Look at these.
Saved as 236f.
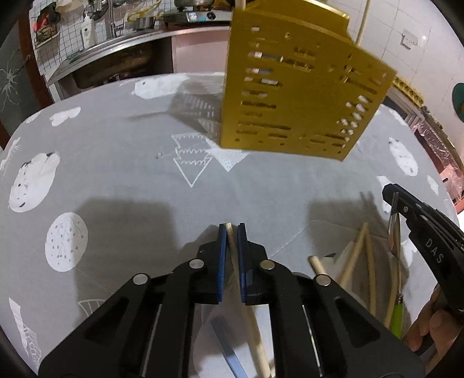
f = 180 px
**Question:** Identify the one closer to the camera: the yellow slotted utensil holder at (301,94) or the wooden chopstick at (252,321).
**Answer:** wooden chopstick

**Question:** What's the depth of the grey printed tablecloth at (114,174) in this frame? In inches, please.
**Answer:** 6

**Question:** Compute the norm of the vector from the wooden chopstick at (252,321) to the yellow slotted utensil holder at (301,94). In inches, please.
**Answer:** 7

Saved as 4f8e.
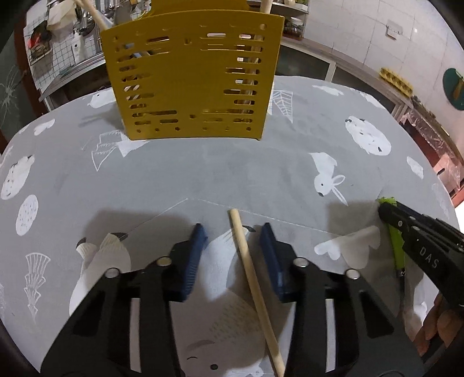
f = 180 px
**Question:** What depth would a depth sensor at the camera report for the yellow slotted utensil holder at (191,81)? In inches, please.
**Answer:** 5

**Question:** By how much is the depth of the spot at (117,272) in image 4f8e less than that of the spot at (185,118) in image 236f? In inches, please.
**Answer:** 5

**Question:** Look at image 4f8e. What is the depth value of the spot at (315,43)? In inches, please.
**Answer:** 39

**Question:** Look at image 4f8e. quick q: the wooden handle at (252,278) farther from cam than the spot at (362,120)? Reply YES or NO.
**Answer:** NO

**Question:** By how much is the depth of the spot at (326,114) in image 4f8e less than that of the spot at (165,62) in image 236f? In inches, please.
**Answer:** 20

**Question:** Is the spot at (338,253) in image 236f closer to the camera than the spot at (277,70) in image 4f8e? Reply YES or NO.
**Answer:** YES

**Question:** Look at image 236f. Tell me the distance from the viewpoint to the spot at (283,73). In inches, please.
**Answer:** 4

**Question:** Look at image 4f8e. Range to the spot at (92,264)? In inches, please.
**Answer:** 4

